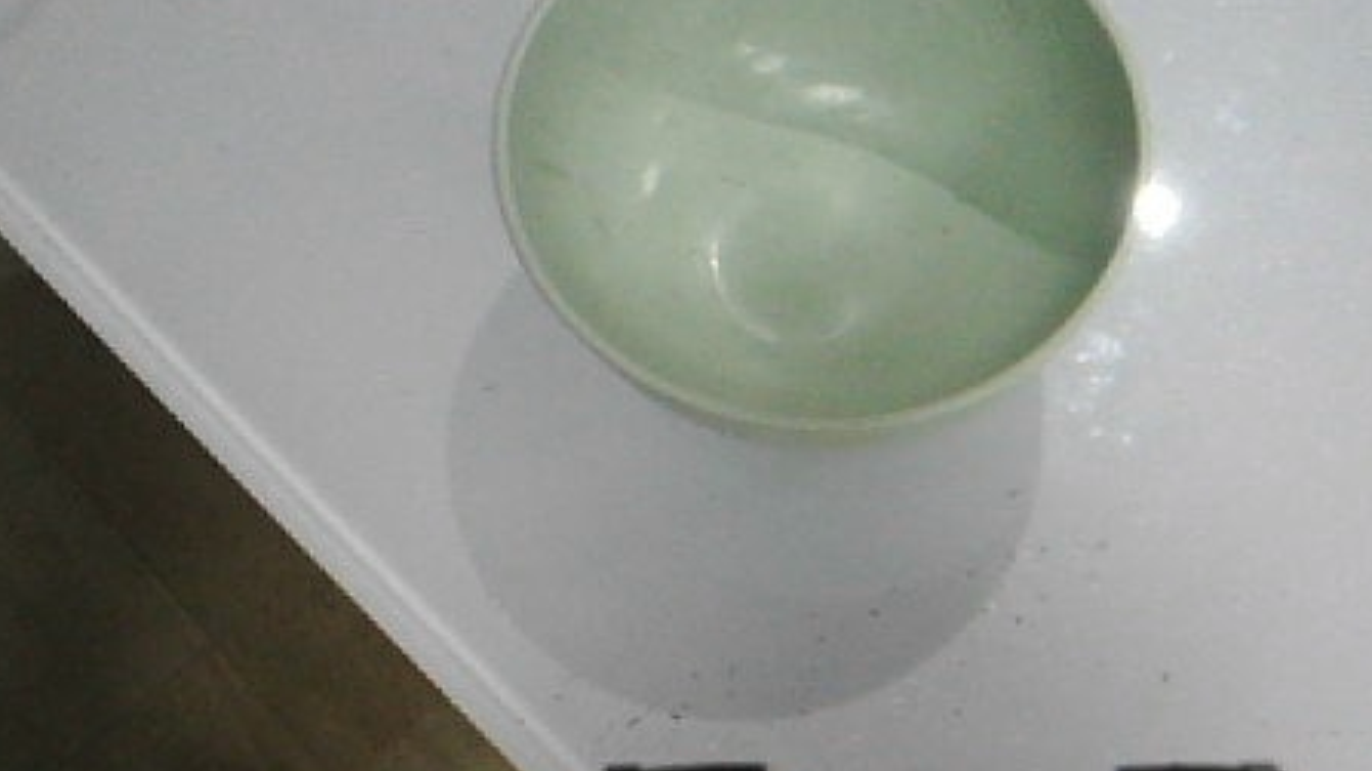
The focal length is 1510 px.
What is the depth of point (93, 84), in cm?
37.2
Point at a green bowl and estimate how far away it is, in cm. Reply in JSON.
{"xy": [817, 139], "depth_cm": 35.7}
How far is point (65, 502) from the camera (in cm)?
111.5
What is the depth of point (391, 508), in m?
0.338
